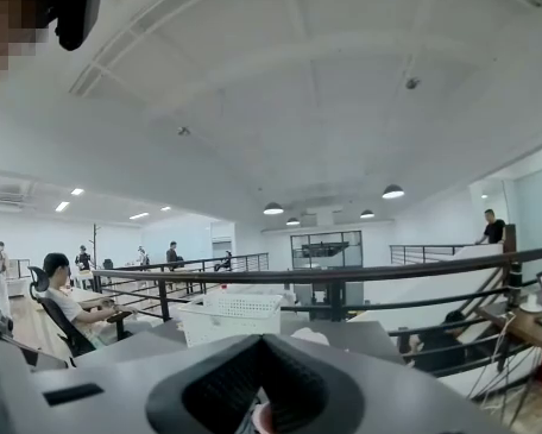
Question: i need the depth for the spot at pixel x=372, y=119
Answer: 3.15 m.

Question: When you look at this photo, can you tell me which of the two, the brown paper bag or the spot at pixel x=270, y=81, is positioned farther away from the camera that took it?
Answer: Can't see any brown paper bag.

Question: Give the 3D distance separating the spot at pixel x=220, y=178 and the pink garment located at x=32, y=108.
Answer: Pink garment not found.

